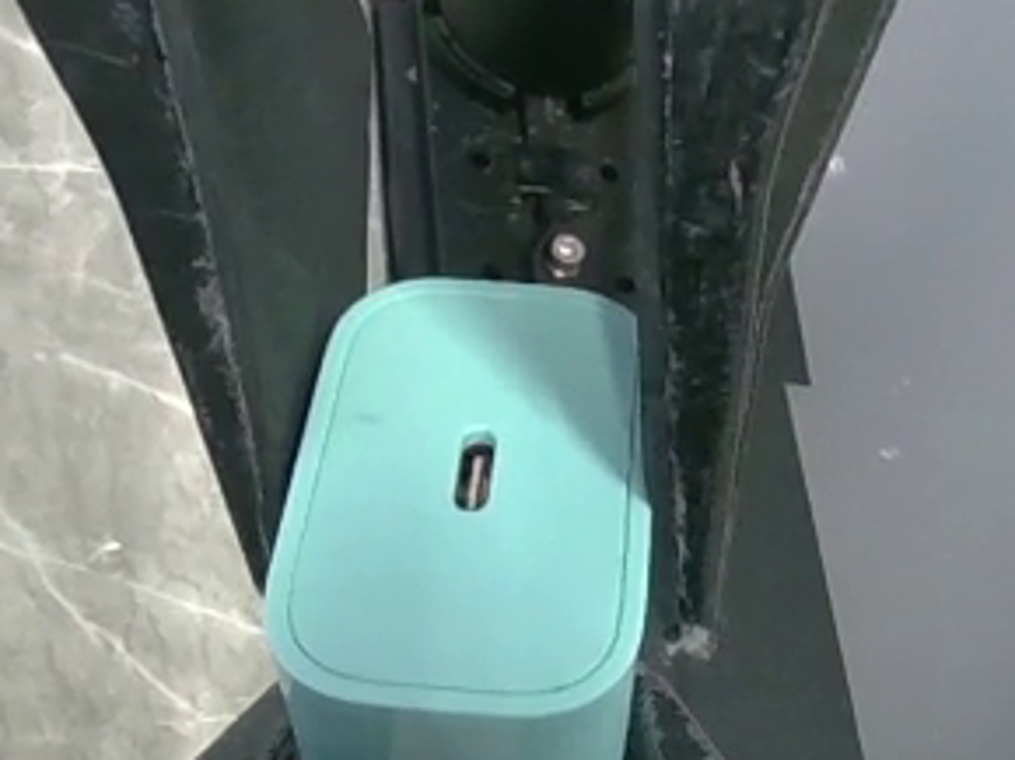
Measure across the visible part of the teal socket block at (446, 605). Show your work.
True span ~ 2.7 cm
Opposite edges: (267, 591), (643, 621)
Apparent span = sqrt((643 - 267)**2 + (621 - 591)**2) = 377 px
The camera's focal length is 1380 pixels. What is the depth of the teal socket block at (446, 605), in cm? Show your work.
Distance from the camera = focal length * true span / apparent span = 1380 * 2.7 / 377 = 9.9 cm
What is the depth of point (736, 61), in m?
0.086
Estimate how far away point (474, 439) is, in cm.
10.7
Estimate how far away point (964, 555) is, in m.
0.401
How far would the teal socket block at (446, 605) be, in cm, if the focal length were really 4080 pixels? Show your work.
Distance from the camera = focal length * true span / apparent span = 4080 * 2.7 / 377 = 29.2 cm
